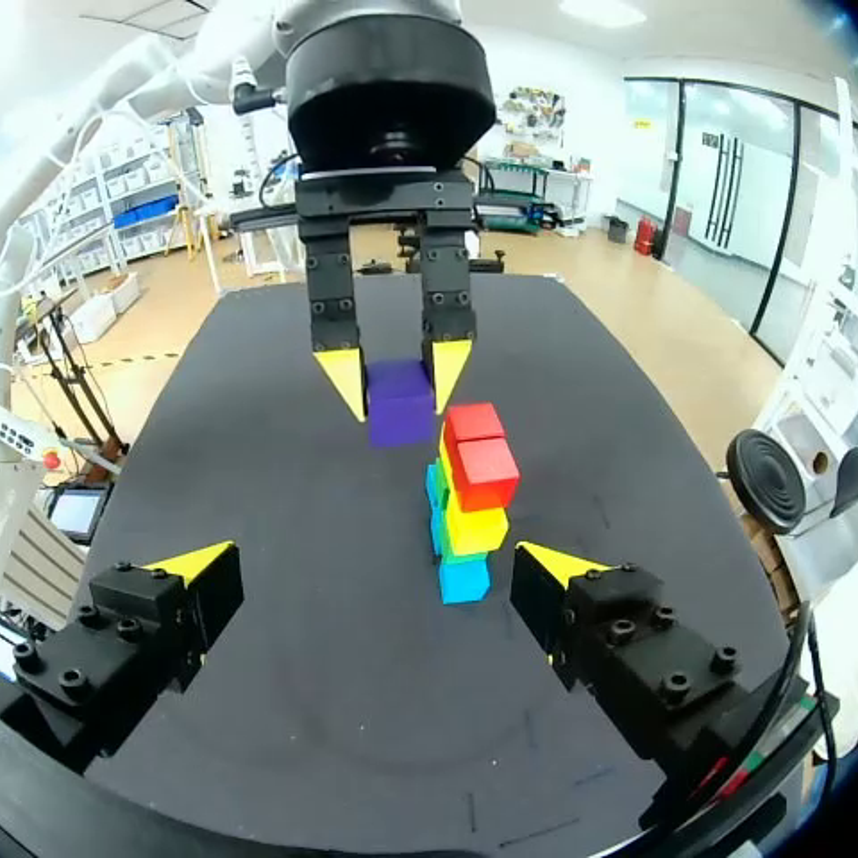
The true width of the purple cube located at (401,394) is 3.0 centimeters.
